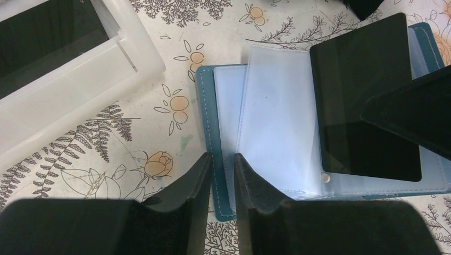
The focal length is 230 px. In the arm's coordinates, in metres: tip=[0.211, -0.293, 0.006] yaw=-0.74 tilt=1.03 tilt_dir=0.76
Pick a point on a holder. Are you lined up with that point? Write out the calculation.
Holder: at (205, 105)
Spot straight below the gripper: (223, 158)
Error right in the picture ~ -0.013 m
Error up in the picture ~ 0.035 m
Picture right, in the arm's axes = (cos(yaw), sin(yaw)) = (cos(-0.74), sin(-0.74)) = (0.738, -0.674)
Picture up, in the arm's axes = (-sin(yaw), cos(yaw)) = (0.674, 0.738)
Move = error right * picture right + error up * picture up = -0.013 * (0.738, -0.674) + 0.035 * (0.674, 0.738) = (0.014, 0.035) m
Goal = tip + move = (0.211, -0.293) + (0.014, 0.035) = (0.225, -0.258) m
Length of the move = sqrt(0.014**2 + 0.035**2) = 0.038 m
Lined up (within 0.02 m)? 0.038 >= 0.02, so no
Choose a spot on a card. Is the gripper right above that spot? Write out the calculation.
Card: at (362, 95)
Spot straight below the gripper: (223, 158)
Error right in the picture ~ 0.074 m
Error up in the picture ~ 0.034 m
Picture right, in the arm's axes = (cos(yaw), sin(yaw)) = (cos(-0.74), sin(-0.74)) = (0.738, -0.674)
Picture up, in the arm's axes = (-sin(yaw), cos(yaw)) = (0.674, 0.738)
Move = error right * picture right + error up * picture up = 0.074 * (0.738, -0.674) + 0.034 * (0.674, 0.738) = (0.078, -0.025) m
Goal = tip + move = (0.211, -0.293) + (0.078, -0.025) = (0.289, -0.318) m
Length of the move = sqrt(0.078**2 + (-0.025)**2) = 0.082 m
Lined up (within 0.02 m)? 0.082 >= 0.02, so no
